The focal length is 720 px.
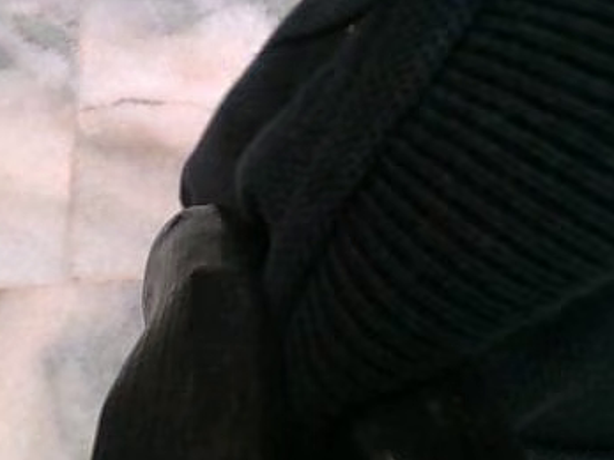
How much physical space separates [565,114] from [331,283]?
0.022m

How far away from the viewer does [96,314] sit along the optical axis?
2.377 ft

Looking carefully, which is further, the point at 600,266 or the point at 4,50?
the point at 4,50

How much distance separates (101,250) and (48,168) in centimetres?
11.0

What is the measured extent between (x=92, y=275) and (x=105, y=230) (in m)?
0.048

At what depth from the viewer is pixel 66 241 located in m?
0.737

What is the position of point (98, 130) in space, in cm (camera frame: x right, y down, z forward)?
(-22.7, -10.8, 75.6)

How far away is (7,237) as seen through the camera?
0.740m

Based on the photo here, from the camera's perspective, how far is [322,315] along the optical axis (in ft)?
0.201

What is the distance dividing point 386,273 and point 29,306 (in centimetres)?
73.6

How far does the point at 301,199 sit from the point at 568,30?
0.025 metres

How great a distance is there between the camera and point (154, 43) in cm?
77.1

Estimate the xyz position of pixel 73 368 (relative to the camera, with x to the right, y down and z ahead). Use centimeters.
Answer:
(-23.8, 14.2, 71.7)

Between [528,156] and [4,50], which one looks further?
[4,50]

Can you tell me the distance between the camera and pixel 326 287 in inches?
2.41

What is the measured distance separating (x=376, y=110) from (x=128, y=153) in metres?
0.722

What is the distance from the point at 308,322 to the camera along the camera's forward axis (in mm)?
62

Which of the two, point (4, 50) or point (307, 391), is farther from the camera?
point (4, 50)

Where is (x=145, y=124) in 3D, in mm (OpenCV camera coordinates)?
(-174, -113, 755)

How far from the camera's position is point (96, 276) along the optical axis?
0.730 meters

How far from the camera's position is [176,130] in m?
0.754
